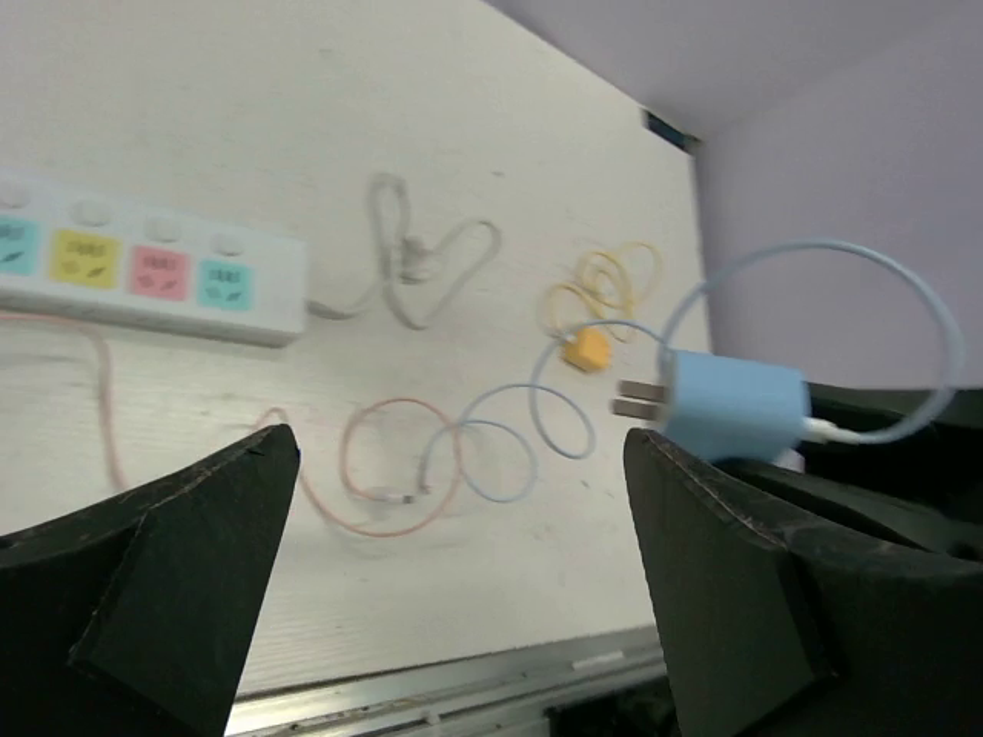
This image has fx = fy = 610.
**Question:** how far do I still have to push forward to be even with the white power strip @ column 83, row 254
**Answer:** around 209 millimeters

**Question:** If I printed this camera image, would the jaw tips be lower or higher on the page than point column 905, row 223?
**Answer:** lower

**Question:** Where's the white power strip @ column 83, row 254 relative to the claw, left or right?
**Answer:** left

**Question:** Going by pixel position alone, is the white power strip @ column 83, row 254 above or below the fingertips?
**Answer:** above

